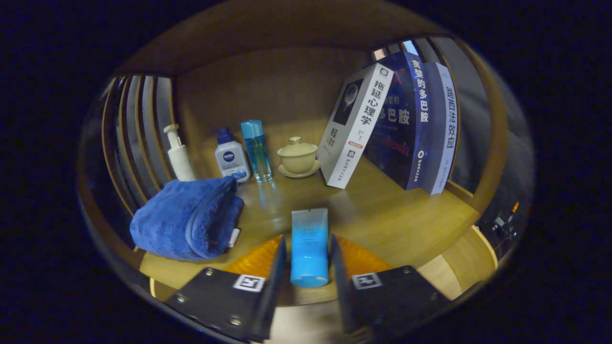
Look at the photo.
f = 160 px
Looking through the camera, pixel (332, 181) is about 25 centimetres away.
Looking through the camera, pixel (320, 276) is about 10 centimetres away.
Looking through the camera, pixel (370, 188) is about 25 centimetres away.
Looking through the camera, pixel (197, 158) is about 31 centimetres away.
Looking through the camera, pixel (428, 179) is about 20 centimetres away.
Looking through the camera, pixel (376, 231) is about 16 centimetres away.
